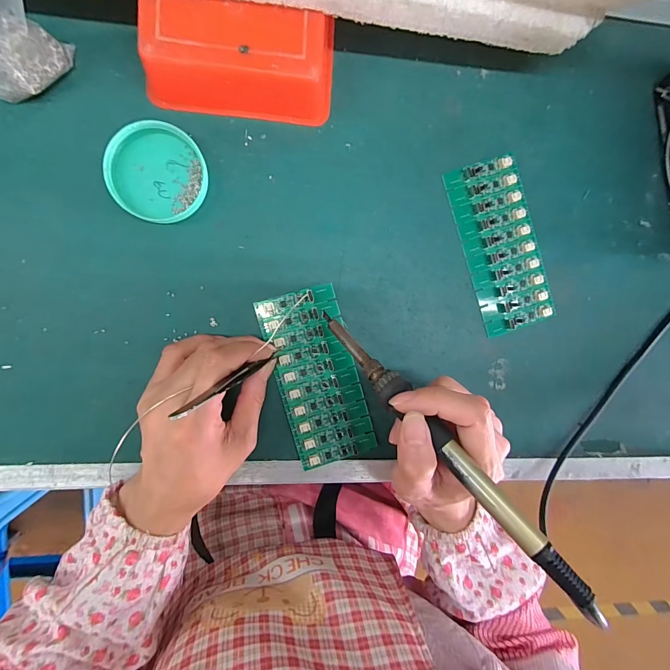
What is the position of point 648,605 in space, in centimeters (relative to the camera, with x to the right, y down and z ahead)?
(117.6, 101.5, 133.5)

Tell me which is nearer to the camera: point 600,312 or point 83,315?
point 83,315

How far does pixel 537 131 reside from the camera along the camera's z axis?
0.957ft

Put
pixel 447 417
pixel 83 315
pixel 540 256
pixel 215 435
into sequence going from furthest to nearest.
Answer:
pixel 540 256 → pixel 83 315 → pixel 215 435 → pixel 447 417

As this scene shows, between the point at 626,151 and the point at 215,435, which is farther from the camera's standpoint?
the point at 626,151

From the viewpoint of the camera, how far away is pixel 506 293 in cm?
29.7

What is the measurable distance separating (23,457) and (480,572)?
362 millimetres

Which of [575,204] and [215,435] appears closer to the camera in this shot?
[215,435]

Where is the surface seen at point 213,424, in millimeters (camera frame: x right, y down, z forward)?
(-72, 54, 212)

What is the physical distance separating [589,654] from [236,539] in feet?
6.248

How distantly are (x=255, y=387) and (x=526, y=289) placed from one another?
235 millimetres

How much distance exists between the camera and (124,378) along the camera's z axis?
0.271 meters

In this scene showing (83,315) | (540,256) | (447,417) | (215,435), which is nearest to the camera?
(447,417)

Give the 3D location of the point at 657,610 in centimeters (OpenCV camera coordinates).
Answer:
(121.8, 104.1, 134.4)

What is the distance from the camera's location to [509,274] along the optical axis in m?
0.297

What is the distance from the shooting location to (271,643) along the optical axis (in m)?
0.226

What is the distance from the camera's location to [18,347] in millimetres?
261

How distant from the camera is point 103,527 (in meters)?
0.238

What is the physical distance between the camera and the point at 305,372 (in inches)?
11.20

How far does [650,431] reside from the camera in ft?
1.073

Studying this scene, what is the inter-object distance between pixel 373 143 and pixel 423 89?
58 mm

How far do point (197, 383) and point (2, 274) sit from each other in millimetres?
179

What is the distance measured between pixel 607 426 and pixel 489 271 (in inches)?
7.09
